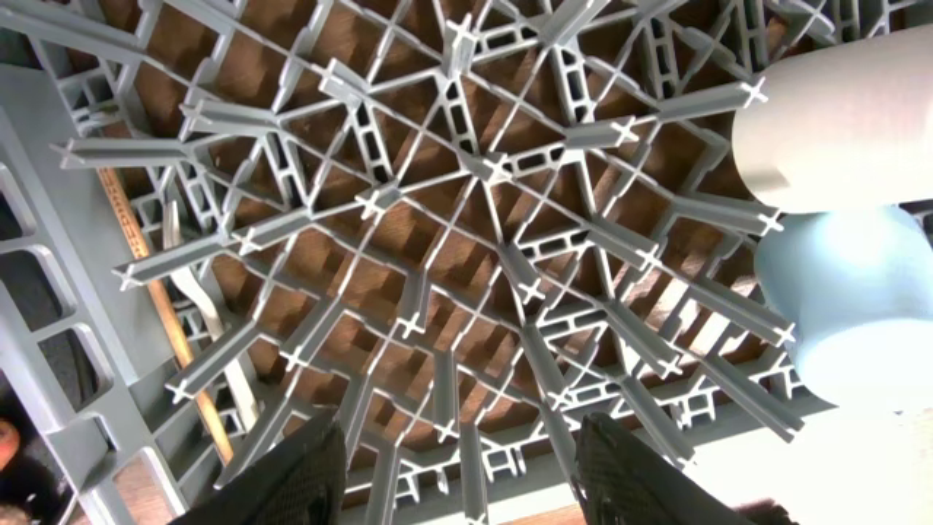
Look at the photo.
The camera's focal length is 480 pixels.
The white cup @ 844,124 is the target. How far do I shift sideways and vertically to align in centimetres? right: 15.1, up: 4.4
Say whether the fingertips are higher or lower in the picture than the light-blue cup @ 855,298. lower
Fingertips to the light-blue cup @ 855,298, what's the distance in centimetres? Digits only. 20.0
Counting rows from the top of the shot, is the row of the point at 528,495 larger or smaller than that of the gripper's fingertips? larger
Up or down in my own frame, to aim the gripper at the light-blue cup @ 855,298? down
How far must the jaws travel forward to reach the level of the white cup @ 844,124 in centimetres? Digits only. 12.1
